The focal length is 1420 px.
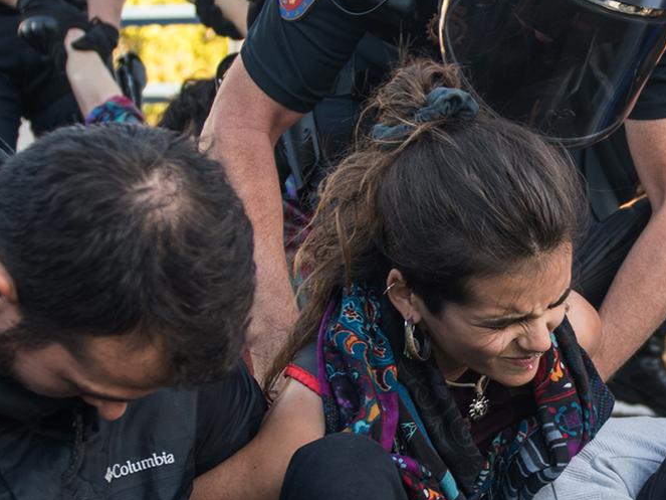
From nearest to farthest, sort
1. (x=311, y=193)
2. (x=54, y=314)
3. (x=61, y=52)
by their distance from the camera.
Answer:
(x=54, y=314) → (x=311, y=193) → (x=61, y=52)

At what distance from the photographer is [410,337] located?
1.93 m

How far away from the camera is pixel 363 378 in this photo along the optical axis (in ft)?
6.20

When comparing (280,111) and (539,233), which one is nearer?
(539,233)

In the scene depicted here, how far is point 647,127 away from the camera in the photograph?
7.93ft

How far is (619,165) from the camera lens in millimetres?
2860

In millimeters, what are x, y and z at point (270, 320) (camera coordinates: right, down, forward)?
(-94, 110, 2229)

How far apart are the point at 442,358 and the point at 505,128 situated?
33 centimetres

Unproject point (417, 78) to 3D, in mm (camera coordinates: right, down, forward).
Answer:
(125, -250, 2084)

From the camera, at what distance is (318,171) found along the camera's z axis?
259 centimetres

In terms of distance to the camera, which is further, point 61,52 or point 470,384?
point 61,52

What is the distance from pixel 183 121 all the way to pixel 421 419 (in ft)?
4.92

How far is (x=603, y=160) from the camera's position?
286 centimetres

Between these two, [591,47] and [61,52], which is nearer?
[591,47]

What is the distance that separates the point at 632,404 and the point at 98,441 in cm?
288

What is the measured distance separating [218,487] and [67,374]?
0.41m

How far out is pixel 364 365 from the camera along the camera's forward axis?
1.90 metres

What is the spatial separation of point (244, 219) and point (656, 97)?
1108 mm

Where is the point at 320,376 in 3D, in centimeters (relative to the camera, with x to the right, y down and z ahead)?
(-1, 17, 191)

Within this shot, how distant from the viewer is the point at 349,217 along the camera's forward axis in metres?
1.98

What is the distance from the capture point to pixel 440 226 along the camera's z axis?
185 cm

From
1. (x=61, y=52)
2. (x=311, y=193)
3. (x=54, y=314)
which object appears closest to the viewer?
(x=54, y=314)

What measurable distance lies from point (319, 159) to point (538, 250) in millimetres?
835
